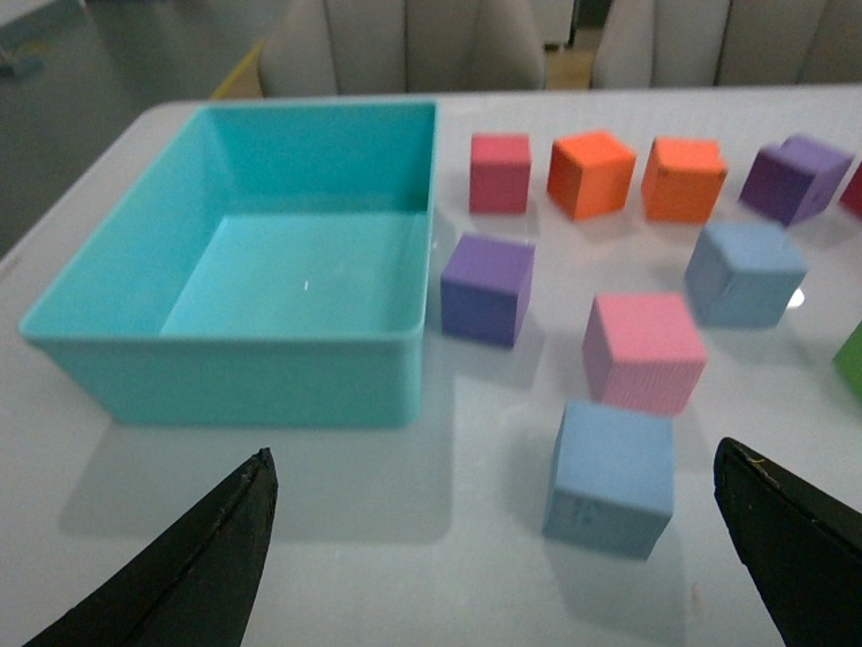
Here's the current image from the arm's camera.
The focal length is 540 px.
toward the block at 612,464, the camera-relative depth direction for the pink cube at 501,161: closer
Toward the pink cube at 501,161, the block at 612,464 must move in the image in this vertical direction: up.
Answer: to be horizontally centred in the photo, the block at 612,464 moves left.
